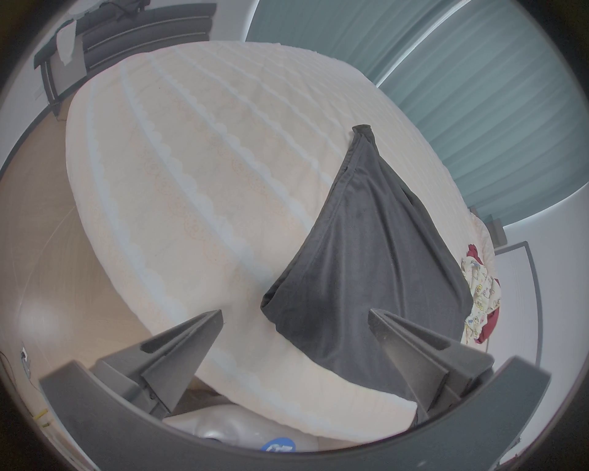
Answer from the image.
In this photo, of the surface at [297, 213] and the surface at [271, 309], the more distant one is the surface at [297, 213].
The surface at [387, 281] lies at a distance from the surface at [271, 309] of about 16.8 cm.
The estimated depth of the surface at [348, 137] from the camera is 28.9 cm.
From where the picture was taken, the surface at [294, 299] is about 14.2 cm away.
Looking at the surface at [320, 289] and the surface at [387, 281], the camera sits closer to the surface at [320, 289].
The photo places the surface at [166, 254] at a depth of 11.4 cm.
The direct distance between the surface at [166, 254] and the surface at [320, 289] works out to 14.6 cm.
